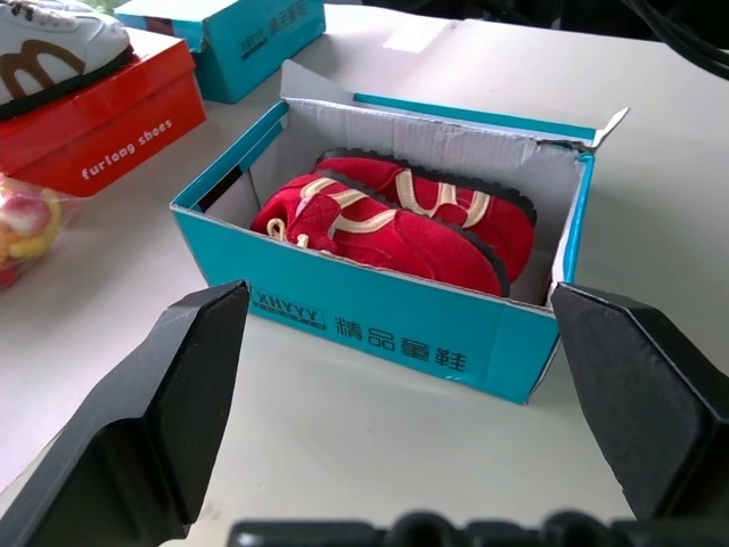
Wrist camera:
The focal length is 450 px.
Question: What is the distance between point column 463, row 462 and point column 269, row 143, measured point to point in m?
Answer: Roughly 0.232 meters.

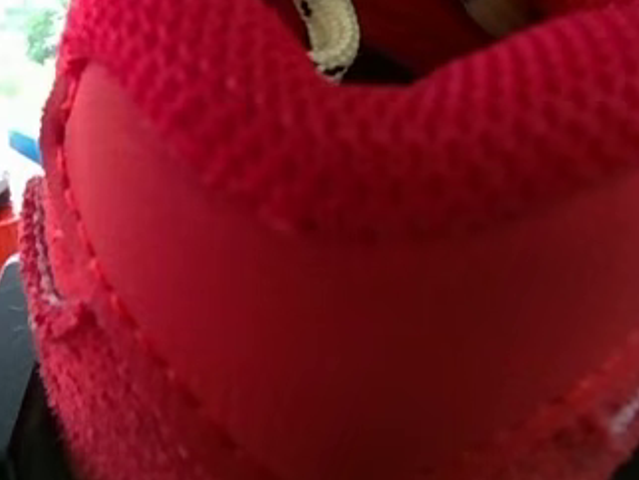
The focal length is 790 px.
Question: What is the distance between point column 334, row 34 and point column 540, row 120, measured point to point in m?
Answer: Roughly 0.022 meters.

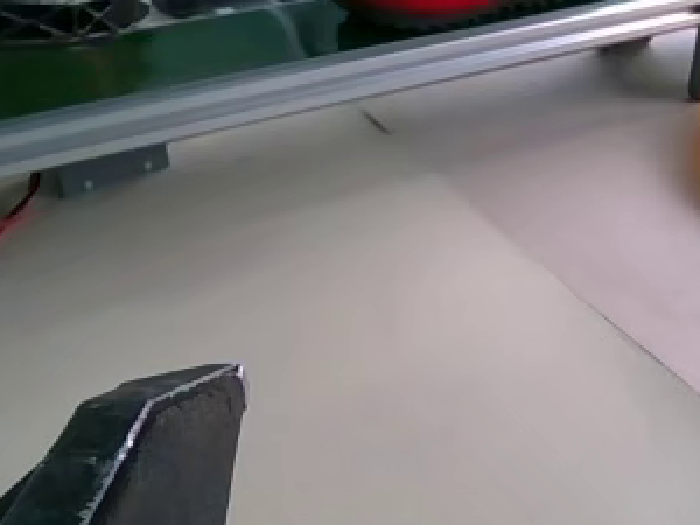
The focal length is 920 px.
Question: What is the distance between point column 180, row 117 and point column 698, row 477, measured point to point in m?
Answer: Roughly 0.283 meters.

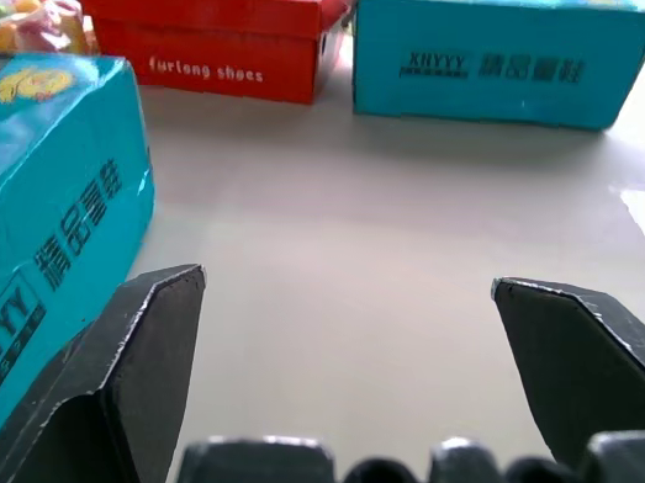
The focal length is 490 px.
Question: What is the distance between point column 104, row 210 and point column 147, row 217, measured point to point in m?
Answer: Roughly 0.052 meters.

